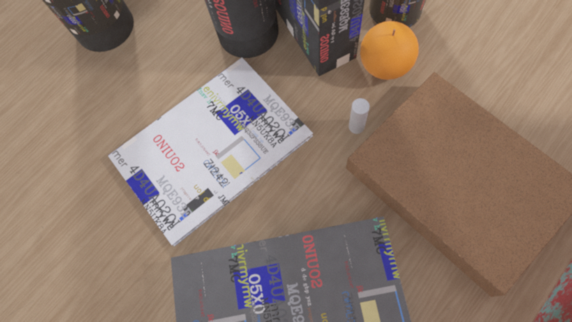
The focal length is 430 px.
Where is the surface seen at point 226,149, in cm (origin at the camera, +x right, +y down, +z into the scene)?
(-7.6, -1.4, 55.4)

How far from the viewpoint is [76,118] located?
0.60 m

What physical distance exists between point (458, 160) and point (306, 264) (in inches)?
8.29

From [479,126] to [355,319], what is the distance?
263mm

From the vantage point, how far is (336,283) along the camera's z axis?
0.47m

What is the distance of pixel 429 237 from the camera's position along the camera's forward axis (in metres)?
0.49

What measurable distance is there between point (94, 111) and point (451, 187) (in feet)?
1.55

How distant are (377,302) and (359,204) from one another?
0.12m

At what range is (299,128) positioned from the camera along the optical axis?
55.7cm

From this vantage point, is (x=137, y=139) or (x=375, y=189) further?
(x=137, y=139)

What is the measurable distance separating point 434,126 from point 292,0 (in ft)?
0.76

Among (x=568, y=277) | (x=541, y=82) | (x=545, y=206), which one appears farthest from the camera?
(x=568, y=277)

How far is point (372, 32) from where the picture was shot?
0.54 m

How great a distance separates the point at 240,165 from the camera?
546 millimetres

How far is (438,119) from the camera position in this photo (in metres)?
0.52

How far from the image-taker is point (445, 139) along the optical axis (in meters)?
0.51

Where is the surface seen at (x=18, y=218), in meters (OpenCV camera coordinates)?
(-0.341, 0.074, 0.554)

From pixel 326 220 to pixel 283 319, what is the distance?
0.412 feet

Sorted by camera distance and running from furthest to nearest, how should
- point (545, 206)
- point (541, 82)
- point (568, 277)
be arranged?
point (568, 277) > point (541, 82) > point (545, 206)

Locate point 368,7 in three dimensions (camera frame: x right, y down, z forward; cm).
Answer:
(11.8, -22.0, 62.4)

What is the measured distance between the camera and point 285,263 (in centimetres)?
48.3

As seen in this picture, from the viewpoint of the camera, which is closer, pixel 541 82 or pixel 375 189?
pixel 375 189
